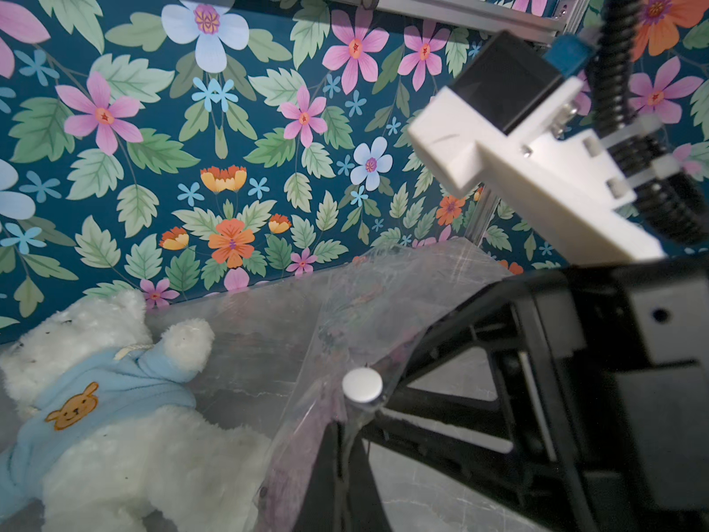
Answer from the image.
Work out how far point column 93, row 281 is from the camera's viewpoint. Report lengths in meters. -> 0.401 m
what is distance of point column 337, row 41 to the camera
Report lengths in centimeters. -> 39.9 cm
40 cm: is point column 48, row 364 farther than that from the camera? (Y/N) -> N
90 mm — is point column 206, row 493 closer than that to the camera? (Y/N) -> N
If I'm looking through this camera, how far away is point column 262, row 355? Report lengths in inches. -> 16.2 in
